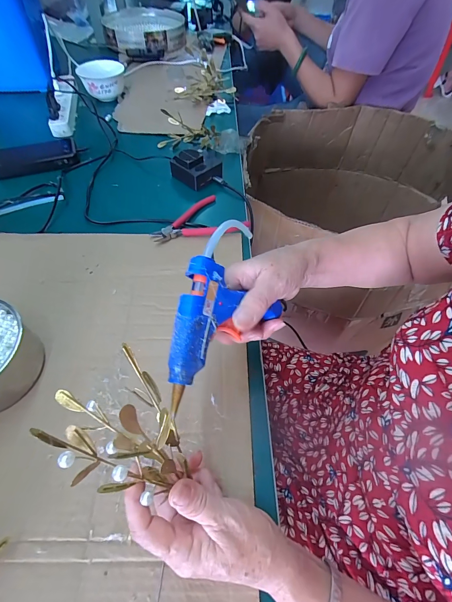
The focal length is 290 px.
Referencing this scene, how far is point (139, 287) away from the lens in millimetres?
422

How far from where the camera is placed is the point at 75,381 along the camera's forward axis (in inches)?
13.70

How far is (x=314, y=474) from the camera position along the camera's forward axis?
15.41 inches

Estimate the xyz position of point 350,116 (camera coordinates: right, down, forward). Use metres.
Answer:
(0.356, -0.527, 0.835)

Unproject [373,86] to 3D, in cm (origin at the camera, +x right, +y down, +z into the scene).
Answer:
(39.4, -57.4, 78.0)

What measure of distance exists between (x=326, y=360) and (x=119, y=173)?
545 mm

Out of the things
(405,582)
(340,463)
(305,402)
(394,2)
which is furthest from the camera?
(394,2)

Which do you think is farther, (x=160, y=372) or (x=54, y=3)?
(x=54, y=3)

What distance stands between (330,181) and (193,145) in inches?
22.12

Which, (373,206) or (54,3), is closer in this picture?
(373,206)

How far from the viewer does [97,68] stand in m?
0.833

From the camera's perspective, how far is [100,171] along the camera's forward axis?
60.8 centimetres

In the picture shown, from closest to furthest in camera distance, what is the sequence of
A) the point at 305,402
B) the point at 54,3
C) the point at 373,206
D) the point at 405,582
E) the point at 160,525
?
the point at 160,525 < the point at 405,582 < the point at 305,402 < the point at 373,206 < the point at 54,3

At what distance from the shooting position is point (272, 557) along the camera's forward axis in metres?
0.218

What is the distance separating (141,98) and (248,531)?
101.4cm

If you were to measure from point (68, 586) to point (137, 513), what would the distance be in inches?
4.60

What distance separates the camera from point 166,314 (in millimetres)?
398

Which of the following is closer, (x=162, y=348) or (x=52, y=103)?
(x=162, y=348)

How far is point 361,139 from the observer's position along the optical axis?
0.888 m

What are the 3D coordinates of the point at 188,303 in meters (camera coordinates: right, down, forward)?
(-0.029, 0.002, 0.228)

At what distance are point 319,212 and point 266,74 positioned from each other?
1.911 feet

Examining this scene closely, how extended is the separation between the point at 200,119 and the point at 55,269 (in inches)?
23.00

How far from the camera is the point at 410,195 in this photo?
0.971m
